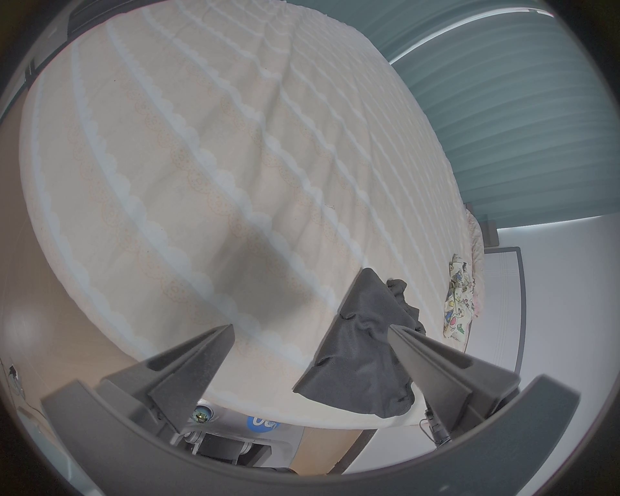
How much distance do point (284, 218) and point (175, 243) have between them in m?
0.10

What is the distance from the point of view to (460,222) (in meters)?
0.76

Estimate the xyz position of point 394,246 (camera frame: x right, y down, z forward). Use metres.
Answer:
(0.153, -0.004, 0.284)

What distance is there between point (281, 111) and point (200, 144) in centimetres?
11.2

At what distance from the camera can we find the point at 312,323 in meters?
0.18

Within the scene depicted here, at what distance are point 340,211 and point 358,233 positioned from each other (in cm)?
4.2

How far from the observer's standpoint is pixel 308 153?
0.19 m

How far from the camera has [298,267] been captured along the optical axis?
173 millimetres

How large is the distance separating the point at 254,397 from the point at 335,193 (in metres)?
0.26

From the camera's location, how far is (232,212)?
0.455 ft

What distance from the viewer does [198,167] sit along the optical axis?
12.3 centimetres

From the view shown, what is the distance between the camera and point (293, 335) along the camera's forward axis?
162mm

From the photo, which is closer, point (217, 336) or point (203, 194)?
point (217, 336)

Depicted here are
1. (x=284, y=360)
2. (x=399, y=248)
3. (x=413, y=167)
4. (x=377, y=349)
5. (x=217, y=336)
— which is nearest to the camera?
(x=217, y=336)

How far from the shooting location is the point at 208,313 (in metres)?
0.12

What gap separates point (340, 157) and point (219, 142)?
6.46 inches

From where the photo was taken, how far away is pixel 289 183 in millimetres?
174

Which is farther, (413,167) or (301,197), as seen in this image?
(413,167)

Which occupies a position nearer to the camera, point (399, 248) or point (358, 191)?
point (358, 191)

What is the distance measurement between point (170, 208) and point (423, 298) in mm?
487

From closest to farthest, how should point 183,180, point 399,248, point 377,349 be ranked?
point 183,180 → point 377,349 → point 399,248

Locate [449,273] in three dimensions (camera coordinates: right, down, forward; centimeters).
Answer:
(53.2, 9.4, 52.0)

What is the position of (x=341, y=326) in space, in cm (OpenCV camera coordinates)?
(3.9, 9.5, 19.1)
